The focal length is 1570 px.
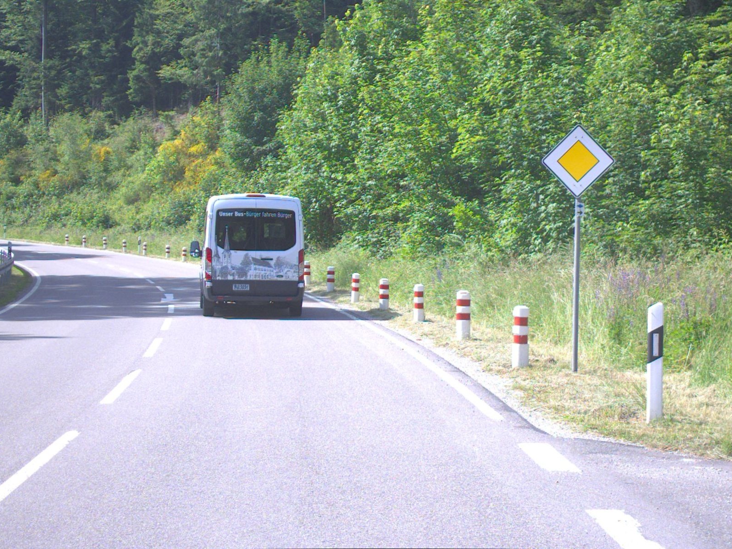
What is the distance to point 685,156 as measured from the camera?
28865 mm

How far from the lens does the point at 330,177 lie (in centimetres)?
5765

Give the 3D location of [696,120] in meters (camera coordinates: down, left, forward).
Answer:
(-2.72, -5.86, 27.77)

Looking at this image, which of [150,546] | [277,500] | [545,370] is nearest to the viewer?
[150,546]

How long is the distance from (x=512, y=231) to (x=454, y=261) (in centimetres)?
293

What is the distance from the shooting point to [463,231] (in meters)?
41.5

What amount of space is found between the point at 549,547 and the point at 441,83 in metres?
37.4

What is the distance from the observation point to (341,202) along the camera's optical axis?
62122mm

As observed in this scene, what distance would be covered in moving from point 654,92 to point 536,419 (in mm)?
20662

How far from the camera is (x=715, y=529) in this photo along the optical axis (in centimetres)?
849

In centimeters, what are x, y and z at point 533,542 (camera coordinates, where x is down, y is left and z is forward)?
(137, -86, 806)

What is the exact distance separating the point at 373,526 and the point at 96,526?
1.51 m

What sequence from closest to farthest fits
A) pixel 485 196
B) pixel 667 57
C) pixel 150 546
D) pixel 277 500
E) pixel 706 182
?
pixel 150 546, pixel 277 500, pixel 706 182, pixel 667 57, pixel 485 196

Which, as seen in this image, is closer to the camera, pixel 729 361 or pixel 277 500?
pixel 277 500

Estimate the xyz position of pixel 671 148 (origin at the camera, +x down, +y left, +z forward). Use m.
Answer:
(-2.54, -6.19, 31.66)

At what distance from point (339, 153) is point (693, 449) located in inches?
1817

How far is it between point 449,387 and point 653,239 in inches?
511

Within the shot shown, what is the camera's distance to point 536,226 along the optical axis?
3519 cm

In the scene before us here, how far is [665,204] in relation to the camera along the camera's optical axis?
31.6 metres

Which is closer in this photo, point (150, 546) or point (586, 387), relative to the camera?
point (150, 546)

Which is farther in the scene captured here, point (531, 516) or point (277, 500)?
point (277, 500)

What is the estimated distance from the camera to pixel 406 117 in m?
48.5

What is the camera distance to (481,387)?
16.2 metres
